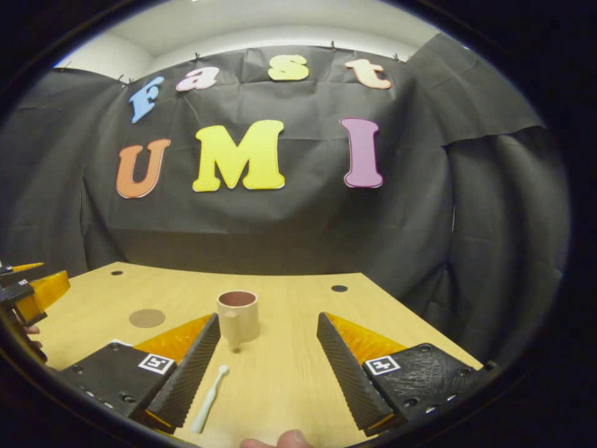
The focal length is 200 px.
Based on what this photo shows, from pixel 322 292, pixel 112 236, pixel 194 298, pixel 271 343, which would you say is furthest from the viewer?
pixel 112 236

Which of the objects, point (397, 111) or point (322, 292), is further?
point (397, 111)

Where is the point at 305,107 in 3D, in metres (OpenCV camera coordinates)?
(0.045, -0.559, 0.711)

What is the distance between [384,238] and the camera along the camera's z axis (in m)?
0.71

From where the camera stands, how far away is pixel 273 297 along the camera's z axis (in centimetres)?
51.9

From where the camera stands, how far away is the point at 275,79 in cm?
71.6

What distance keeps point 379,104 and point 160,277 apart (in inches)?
46.52

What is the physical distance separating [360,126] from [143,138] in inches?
38.70

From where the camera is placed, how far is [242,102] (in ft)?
2.32

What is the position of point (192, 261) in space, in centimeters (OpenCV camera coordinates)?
(-40.7, 16.5, 68.1)

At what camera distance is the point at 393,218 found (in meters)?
0.70

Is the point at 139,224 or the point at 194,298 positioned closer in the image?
the point at 194,298

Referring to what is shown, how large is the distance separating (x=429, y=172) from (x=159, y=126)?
47.91 inches

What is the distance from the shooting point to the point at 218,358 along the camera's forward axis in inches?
9.89

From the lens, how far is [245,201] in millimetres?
693

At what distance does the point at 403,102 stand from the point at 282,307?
1035 millimetres

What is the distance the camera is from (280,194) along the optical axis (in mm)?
700

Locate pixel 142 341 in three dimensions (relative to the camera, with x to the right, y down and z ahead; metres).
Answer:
(-0.296, 0.263, 0.230)

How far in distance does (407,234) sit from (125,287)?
40.49 inches

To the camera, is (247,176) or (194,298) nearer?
(194,298)

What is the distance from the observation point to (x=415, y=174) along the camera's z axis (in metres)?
0.67

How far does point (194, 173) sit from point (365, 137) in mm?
679

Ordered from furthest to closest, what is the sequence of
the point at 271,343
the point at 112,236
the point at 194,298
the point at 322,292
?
the point at 112,236, the point at 322,292, the point at 194,298, the point at 271,343
